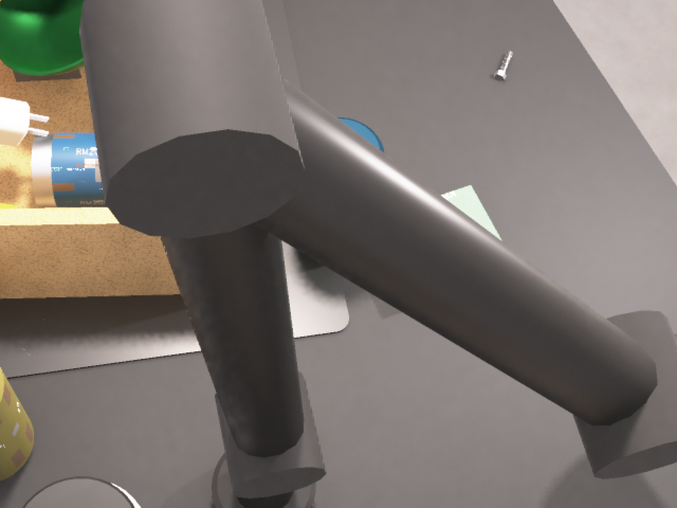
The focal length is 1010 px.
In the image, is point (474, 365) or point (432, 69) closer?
point (474, 365)

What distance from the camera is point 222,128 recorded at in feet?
0.860

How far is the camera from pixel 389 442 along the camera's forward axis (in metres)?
0.781

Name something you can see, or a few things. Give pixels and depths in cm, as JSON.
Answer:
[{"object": "plug", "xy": [17, 122], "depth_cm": 77.3}]

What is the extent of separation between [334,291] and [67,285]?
21.5 centimetres

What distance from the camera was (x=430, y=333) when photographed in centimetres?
82.7

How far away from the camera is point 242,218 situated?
0.306 metres

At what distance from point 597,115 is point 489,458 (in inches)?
14.01

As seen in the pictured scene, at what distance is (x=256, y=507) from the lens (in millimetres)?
697

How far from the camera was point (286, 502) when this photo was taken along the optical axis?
2.321ft

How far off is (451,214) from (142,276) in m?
0.474

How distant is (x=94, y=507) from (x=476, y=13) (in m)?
0.612

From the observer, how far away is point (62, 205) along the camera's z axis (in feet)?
2.681

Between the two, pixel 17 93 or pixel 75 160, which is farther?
pixel 17 93

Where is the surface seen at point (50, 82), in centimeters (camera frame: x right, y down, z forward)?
(-25.8, -15.4, 89.9)

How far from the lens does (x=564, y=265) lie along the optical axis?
0.869m

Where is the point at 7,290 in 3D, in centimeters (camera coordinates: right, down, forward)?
(-26.0, 2.9, 79.1)

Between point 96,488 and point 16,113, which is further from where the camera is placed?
point 16,113
